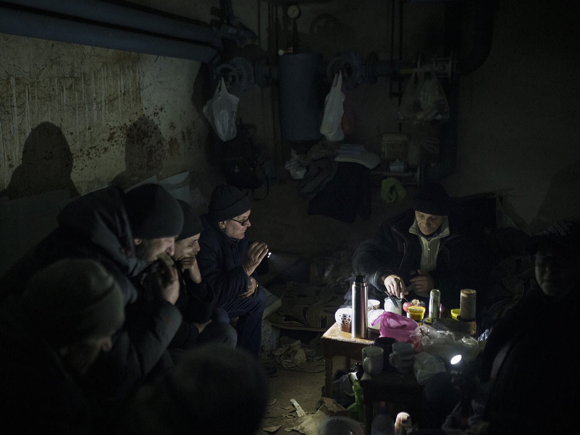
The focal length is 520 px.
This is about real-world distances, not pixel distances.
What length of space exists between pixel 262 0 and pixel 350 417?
446 centimetres

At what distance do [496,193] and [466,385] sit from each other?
133 inches

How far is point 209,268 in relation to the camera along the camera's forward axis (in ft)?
13.3

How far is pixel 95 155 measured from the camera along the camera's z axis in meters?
4.21

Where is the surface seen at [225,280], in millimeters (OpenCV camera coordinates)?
(-488, 472, 3938)

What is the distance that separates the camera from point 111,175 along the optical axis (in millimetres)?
4411

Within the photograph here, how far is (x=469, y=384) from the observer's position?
2605 mm

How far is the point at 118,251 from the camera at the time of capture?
258cm

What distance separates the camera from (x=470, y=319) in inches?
130

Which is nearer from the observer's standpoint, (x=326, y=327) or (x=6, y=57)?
(x=6, y=57)

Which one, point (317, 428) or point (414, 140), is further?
point (414, 140)

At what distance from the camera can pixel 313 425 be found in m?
3.89

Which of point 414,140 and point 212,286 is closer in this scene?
point 212,286

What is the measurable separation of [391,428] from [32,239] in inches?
104

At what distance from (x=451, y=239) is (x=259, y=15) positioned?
3.41 m

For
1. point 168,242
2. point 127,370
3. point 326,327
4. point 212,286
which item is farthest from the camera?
point 326,327

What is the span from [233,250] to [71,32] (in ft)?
6.57

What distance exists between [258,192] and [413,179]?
1.95 metres

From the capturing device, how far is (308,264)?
627 cm

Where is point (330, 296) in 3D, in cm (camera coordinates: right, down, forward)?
(44, 84, 562)

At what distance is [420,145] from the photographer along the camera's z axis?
5496mm

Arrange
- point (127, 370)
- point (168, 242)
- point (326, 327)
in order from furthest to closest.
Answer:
point (326, 327), point (168, 242), point (127, 370)

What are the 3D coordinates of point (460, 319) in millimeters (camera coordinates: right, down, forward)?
(1089, 653, 3338)
